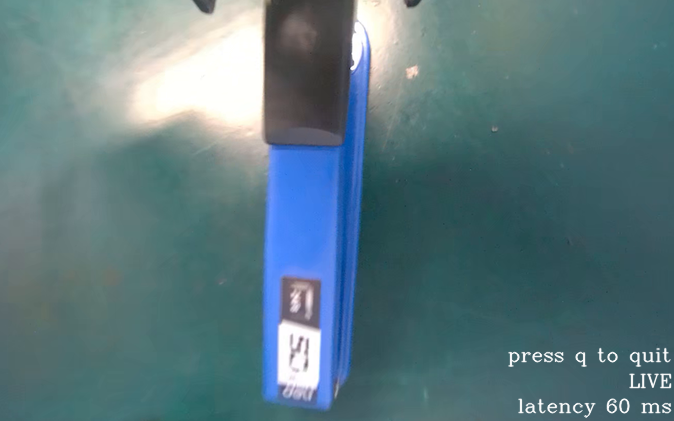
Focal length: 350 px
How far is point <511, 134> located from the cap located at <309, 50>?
10.0 cm
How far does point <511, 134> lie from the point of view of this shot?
15.6 cm
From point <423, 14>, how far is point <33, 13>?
21.0 cm
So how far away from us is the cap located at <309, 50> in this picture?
10.3 cm
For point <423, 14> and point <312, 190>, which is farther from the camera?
Point <423, 14>
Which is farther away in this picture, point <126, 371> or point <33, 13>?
Point <33, 13>
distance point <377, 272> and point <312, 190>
5.4 cm
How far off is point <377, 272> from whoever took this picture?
15.2 cm
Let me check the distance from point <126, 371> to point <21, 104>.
14.2 cm
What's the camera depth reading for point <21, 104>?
17.1 cm
